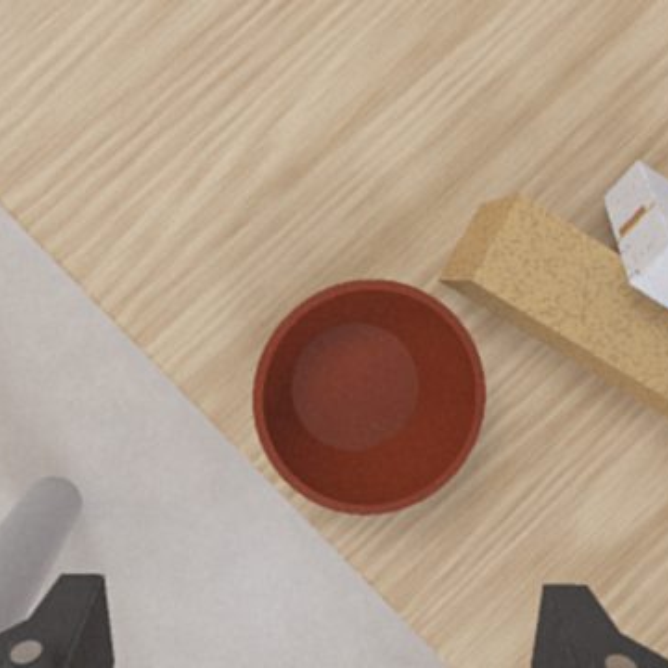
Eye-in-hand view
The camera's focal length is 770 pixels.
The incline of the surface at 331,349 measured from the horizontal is 0°.
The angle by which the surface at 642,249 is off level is 90°.
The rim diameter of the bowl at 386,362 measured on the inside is 86 millimeters.
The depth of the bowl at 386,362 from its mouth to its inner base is 32 millimeters.
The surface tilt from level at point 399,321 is 59°.
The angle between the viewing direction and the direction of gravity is 11°.
